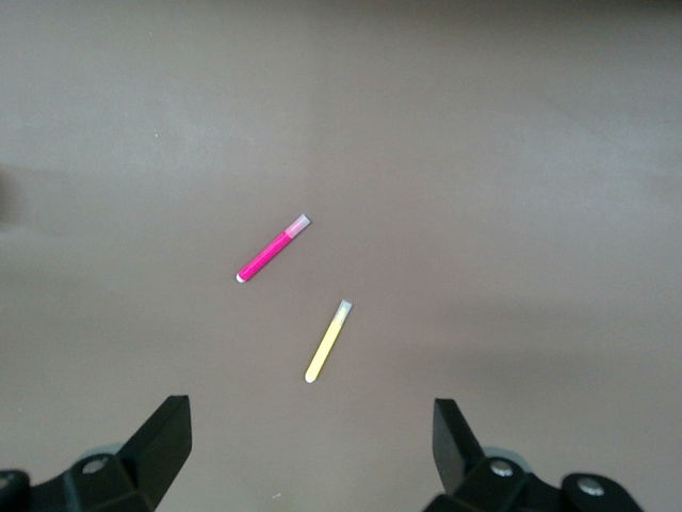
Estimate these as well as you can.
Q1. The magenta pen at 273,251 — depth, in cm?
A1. Depth: 58.7 centimeters.

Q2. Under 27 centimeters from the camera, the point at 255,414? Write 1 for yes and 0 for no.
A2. 0

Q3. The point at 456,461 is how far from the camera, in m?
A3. Estimated at 0.118 meters.

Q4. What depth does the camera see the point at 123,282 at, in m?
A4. Approximately 0.602 meters.

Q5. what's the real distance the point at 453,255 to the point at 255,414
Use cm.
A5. Looks like 38.0 centimeters.

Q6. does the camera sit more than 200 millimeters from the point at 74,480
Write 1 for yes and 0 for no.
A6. 0

